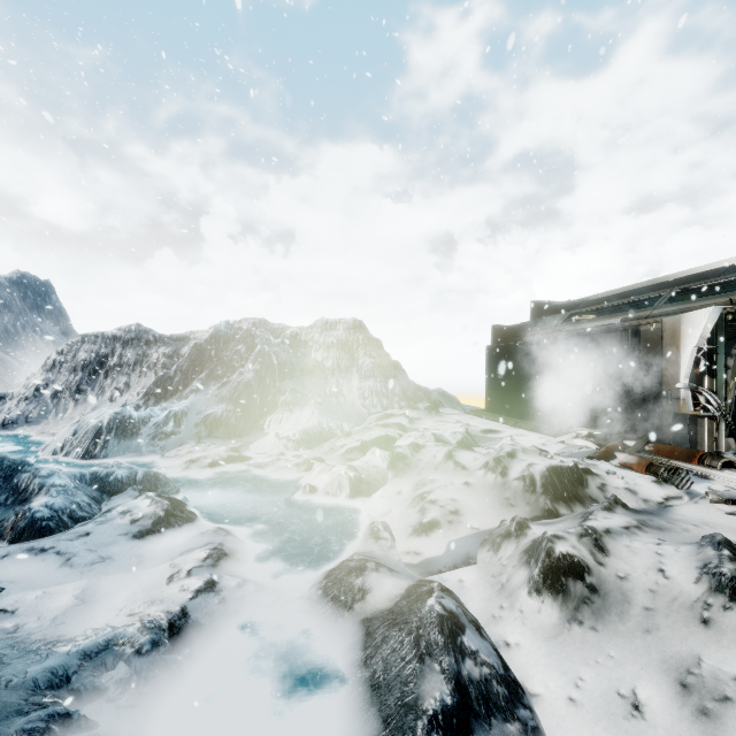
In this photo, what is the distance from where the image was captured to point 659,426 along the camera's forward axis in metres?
8.05

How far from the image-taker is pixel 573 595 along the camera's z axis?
3.65m

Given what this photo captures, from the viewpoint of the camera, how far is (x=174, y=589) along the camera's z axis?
4.38 m

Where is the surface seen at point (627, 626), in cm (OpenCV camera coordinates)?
(230, 229, 326)

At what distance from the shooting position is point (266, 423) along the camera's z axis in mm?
14656

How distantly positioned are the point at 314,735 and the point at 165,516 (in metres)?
4.44

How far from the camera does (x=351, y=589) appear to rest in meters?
4.29

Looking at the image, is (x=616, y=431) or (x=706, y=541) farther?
(x=616, y=431)

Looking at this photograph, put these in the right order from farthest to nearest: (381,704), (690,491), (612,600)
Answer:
(690,491), (612,600), (381,704)

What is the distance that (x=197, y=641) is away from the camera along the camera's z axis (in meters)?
3.73

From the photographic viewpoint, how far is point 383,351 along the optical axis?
20078mm

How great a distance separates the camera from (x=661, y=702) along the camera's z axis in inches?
105

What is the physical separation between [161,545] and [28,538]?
197 cm

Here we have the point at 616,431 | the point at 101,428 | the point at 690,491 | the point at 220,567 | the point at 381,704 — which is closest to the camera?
the point at 381,704

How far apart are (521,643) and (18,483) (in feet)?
26.9

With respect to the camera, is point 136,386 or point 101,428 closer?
point 101,428

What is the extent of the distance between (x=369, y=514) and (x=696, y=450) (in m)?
5.97

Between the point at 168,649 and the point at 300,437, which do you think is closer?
the point at 168,649

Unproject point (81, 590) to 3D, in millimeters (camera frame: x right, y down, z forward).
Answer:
(-3475, 2695, 4457)

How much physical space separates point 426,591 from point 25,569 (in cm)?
532

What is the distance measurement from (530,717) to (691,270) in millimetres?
12069

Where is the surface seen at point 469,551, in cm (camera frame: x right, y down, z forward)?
(142, 256, 513)

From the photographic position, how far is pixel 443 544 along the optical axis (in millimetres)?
5344
